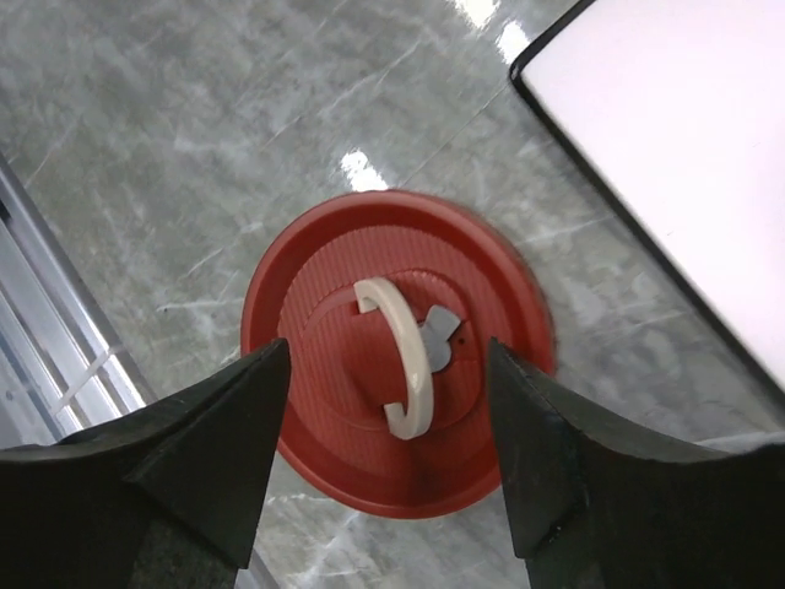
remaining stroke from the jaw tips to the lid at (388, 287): 1.5 cm.
